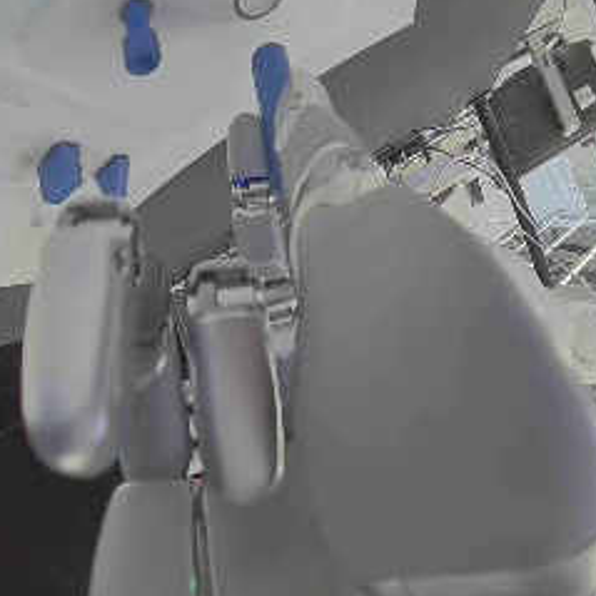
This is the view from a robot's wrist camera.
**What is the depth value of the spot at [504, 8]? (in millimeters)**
218 mm.

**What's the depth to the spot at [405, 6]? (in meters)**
0.177 m.

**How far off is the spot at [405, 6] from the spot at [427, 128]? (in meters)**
0.392 m.

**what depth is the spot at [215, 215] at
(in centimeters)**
44.2 cm.

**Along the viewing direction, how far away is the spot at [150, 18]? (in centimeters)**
11.0 cm.

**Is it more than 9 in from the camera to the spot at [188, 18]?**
No.

